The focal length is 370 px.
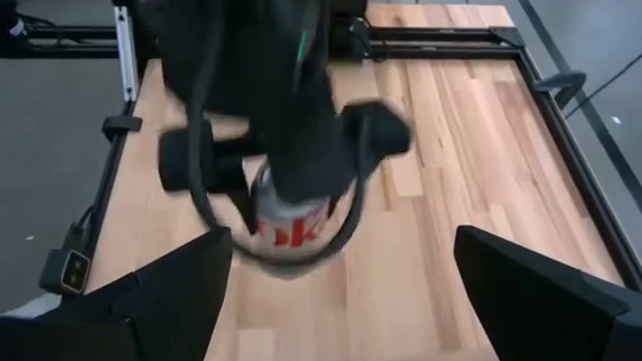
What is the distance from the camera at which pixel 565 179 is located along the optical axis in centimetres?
60.2

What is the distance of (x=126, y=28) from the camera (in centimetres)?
60.9

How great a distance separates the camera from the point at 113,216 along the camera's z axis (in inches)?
20.30

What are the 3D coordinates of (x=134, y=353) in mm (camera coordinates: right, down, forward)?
(-31, 29, 60)

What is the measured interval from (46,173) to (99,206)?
50.48 inches

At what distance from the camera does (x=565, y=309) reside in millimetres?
67

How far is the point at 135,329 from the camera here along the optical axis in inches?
2.36

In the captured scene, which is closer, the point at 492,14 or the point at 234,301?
the point at 234,301

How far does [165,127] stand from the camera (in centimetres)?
60.4

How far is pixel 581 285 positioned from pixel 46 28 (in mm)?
898

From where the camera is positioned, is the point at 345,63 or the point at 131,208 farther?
the point at 345,63

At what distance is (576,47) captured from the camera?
2.211 meters

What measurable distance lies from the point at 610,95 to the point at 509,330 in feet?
8.220

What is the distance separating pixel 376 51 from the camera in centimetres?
71.9

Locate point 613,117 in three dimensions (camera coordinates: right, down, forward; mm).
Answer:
(1511, -327, 1919)

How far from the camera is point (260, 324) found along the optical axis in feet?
1.484

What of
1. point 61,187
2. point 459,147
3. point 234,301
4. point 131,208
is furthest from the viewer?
point 61,187

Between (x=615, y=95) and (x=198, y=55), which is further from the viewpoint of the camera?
(x=615, y=95)

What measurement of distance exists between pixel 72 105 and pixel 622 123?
272.9 centimetres

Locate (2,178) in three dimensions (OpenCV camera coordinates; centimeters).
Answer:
(-130.9, -0.7, 147.2)

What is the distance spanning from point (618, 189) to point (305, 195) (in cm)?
197.8

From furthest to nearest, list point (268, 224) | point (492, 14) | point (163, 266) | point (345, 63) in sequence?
1. point (492, 14)
2. point (345, 63)
3. point (268, 224)
4. point (163, 266)

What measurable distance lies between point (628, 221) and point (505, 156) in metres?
1.402
